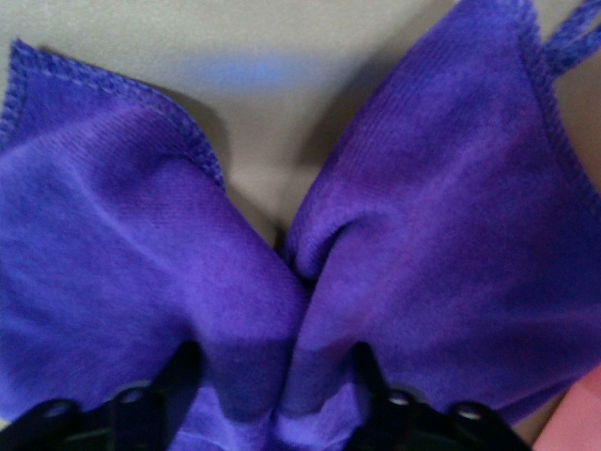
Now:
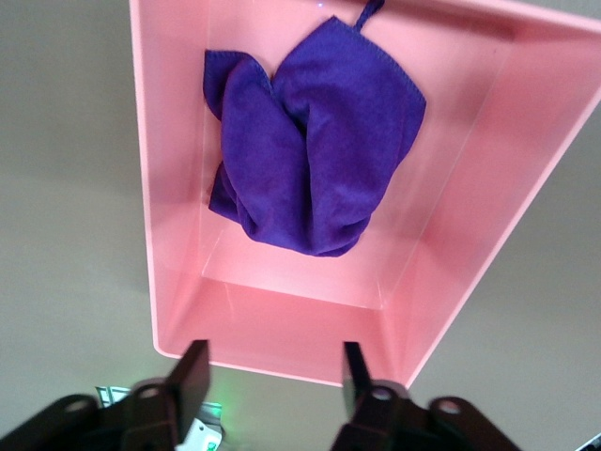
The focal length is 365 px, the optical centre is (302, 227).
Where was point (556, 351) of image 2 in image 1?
out of view
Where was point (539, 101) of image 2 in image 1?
out of view
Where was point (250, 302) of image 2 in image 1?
out of view
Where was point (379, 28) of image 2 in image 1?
out of view
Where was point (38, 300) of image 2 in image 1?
out of view
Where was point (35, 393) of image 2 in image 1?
out of view
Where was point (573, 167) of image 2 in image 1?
out of view
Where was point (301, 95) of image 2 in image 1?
out of view
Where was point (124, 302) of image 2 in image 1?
out of view
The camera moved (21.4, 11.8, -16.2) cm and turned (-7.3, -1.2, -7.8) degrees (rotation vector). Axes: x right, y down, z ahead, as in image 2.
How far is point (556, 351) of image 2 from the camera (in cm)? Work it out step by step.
Same point in image 1: out of view, so can't triangulate
Depth by eye ≈ 44.8 cm
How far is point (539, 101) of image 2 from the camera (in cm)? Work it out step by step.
Same point in image 1: out of view, so can't triangulate
Depth by eye ≈ 22.6 cm
